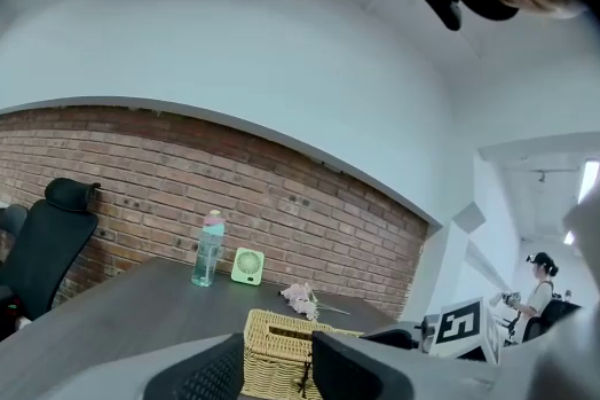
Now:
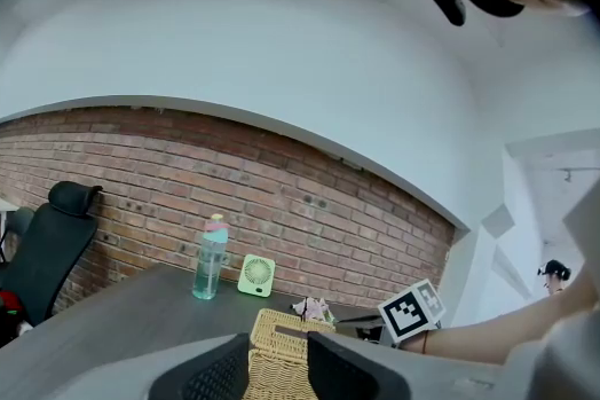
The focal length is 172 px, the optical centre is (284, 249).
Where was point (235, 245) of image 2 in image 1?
[228, 239]
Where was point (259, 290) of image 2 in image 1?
[250, 279]
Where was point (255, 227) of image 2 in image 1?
[246, 223]
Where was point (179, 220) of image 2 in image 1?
[175, 216]
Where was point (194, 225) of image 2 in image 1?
[189, 221]
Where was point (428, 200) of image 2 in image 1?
[401, 199]
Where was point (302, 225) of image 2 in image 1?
[288, 221]
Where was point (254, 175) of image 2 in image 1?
[245, 176]
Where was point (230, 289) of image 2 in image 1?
[224, 279]
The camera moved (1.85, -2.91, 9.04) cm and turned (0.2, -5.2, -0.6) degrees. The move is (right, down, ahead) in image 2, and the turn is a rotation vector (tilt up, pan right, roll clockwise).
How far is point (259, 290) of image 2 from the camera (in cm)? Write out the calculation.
Match in image 1: (250, 279)
Lens distortion: small
With the camera's turn undone = (250, 279) rotated by (-0.2, 5.2, 0.6) degrees = (266, 279)
Parallax in y = 279 - 290 = -11 px
Pixels from centre = 279 - 249 = 30 px
Depth = (focal length * move down - pixels from centre * move ahead) / parallax = (172 * (-2.91) - 30 * 9.04) / (-11) = (-500.52 - 271.2) / (-11) = -771.72 / (-11) = 70.2 cm
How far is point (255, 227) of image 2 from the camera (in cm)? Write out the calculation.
Match in image 1: (246, 223)
Lens distortion: small
With the camera's turn undone = (246, 223) rotated by (-0.2, 5.2, 0.6) degrees = (262, 224)
Parallax in x = 262 - 255 = 7 px, too small to triangulate
Estimated depth ~ 74.7 cm
